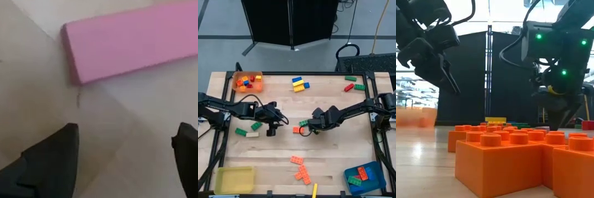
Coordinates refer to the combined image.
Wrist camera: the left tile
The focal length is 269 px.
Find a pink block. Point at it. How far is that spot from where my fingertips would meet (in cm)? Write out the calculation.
Where the fingertips would meet: pixel (129, 132), depth ≈ 10.9 cm
Pink block: pixel (151, 36), depth ≈ 10.9 cm
Ahead = object depth - fingertip depth = 10.9 - 10.9 = 0.0 cm
Right of the fingertips ≈ 0.9 cm
Down from the fingertips ≈ -3.9 cm
Distance = √(ahead² + right² + down²) = √(0.0² + 0.9² + (-3.9)²) = 4.0 cm
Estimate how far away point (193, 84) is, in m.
0.127
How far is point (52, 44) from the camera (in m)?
0.110
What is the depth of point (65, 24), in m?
0.103
